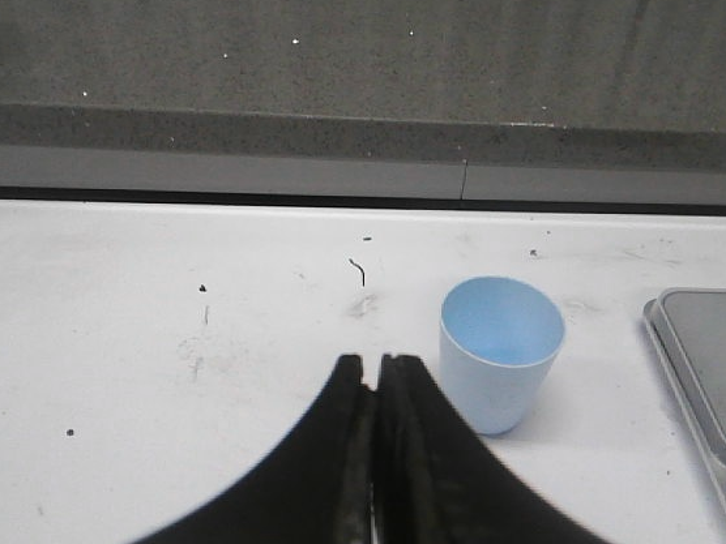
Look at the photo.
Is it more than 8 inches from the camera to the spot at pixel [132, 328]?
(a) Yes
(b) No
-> a
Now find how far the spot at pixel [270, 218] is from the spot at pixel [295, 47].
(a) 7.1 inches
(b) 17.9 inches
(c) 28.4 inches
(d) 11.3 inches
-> a
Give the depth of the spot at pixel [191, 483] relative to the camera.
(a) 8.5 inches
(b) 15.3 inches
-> b
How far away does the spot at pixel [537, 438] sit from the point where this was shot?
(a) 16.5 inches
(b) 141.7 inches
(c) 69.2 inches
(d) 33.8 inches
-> a
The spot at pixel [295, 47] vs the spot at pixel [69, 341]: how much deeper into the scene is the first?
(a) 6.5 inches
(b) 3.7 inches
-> a
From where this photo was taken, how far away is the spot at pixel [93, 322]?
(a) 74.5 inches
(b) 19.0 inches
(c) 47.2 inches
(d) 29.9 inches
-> b
